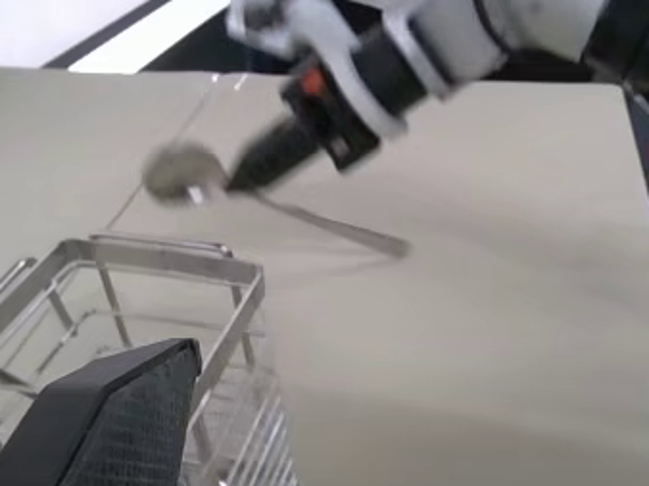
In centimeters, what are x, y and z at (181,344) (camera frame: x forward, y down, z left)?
(9.8, 1.3, 1.8)

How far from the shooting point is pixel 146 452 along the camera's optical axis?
0.271 feet

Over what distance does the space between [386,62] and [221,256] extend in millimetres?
148

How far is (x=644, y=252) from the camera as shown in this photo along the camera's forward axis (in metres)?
0.489

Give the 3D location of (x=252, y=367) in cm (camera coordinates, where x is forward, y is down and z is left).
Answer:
(29.8, 4.9, 2.8)

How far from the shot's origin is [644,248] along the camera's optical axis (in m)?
0.491

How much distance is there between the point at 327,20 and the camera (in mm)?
386

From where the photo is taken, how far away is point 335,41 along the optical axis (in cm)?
38.3

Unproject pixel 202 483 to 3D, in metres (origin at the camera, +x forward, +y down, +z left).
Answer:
(0.256, 0.082, 0.041)

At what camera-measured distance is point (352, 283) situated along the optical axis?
1.559 feet

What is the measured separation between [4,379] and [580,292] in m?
0.328

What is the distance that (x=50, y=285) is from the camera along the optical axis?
303 mm

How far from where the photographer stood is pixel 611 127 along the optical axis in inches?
25.35

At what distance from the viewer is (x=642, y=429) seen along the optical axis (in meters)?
0.362

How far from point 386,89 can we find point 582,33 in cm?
9.5
